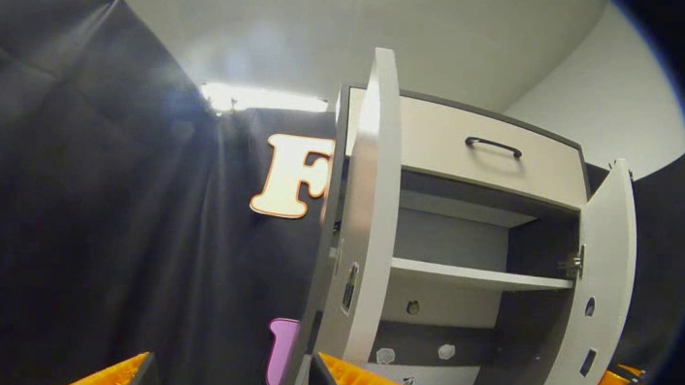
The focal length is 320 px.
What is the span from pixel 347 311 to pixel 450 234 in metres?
0.616

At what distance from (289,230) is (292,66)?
2064 mm

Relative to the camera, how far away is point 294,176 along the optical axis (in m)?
1.056

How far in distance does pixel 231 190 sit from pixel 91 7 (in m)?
0.830

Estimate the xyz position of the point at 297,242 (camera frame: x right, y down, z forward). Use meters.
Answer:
(-0.145, 0.188, 0.999)

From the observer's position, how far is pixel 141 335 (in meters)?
0.642

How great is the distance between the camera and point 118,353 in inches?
21.12

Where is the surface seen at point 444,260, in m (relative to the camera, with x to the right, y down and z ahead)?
(0.264, 0.178, 0.732)

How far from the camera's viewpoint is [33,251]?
32.7 centimetres

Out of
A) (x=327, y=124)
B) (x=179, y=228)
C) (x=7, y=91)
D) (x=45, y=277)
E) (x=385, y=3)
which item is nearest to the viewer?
(x=7, y=91)

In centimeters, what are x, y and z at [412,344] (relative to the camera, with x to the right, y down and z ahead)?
(19.7, 39.4, 65.3)

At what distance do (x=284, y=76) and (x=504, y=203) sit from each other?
2.463 metres

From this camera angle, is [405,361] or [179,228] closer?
[405,361]

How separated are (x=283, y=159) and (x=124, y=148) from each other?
1.852ft

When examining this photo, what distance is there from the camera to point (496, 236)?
0.764 m

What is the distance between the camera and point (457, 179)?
52.1 centimetres

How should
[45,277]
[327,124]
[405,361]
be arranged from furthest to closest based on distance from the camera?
[327,124]
[405,361]
[45,277]

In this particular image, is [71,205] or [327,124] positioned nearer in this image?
[71,205]

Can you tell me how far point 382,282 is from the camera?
18.1 centimetres

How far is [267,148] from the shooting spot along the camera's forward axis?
45.64 inches

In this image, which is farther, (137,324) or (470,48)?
(470,48)

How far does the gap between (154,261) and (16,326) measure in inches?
20.01

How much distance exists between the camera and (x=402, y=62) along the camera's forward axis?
2.214 metres
